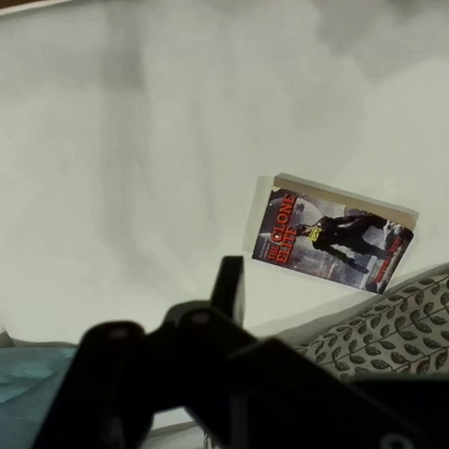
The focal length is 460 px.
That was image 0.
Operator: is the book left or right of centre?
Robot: right
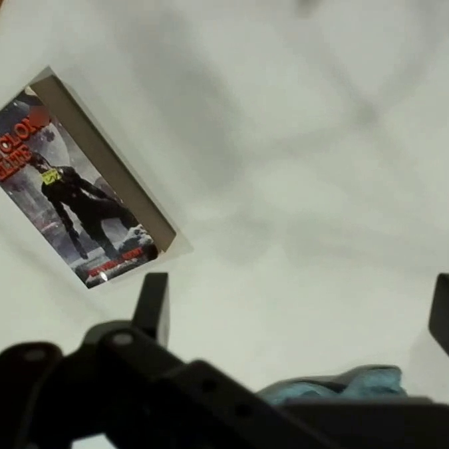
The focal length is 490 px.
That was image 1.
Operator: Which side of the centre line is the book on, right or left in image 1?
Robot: left
